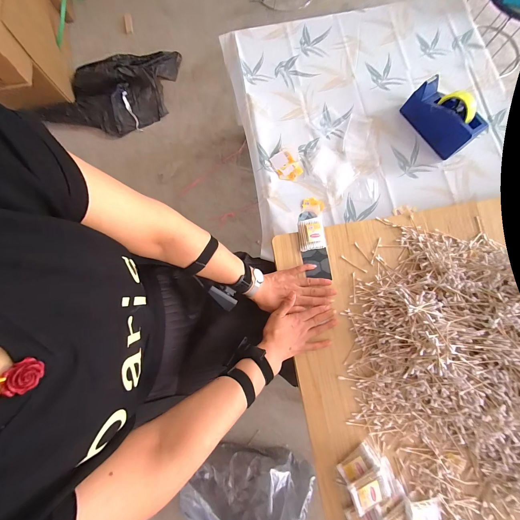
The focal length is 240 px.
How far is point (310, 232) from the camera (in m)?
0.576
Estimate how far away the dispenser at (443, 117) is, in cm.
65.9
